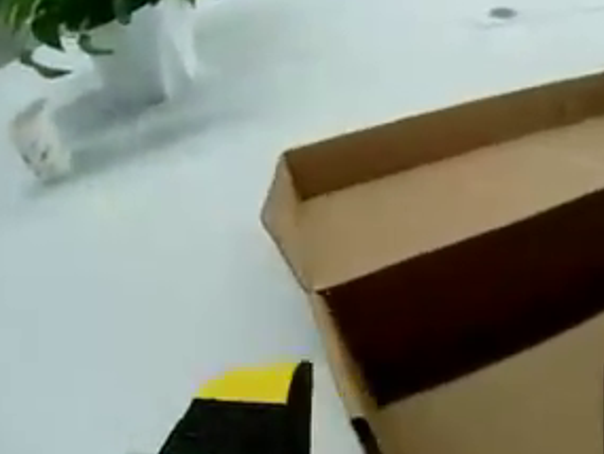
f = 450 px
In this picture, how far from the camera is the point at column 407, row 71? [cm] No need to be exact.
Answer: ~46 cm
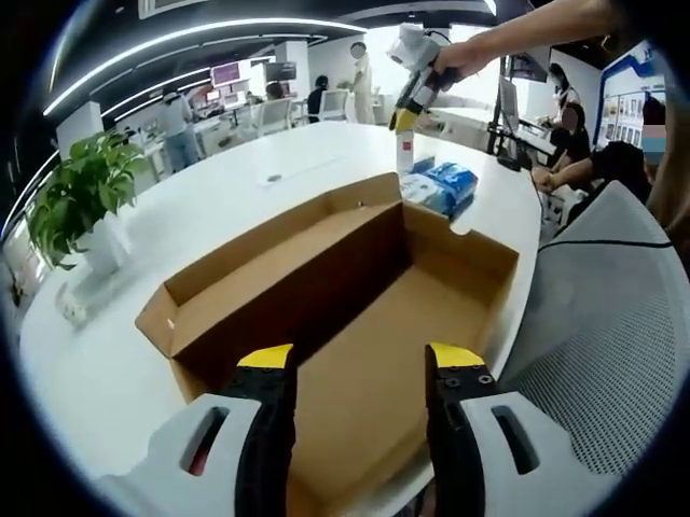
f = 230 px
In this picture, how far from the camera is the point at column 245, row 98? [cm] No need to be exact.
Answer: ~265 cm
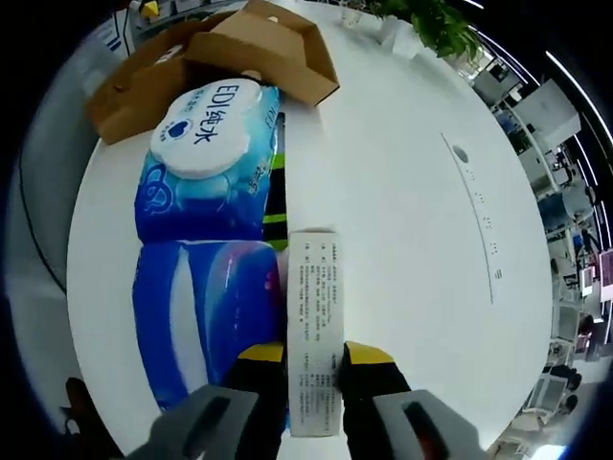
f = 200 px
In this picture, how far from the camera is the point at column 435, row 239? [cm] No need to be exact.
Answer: ~20 cm
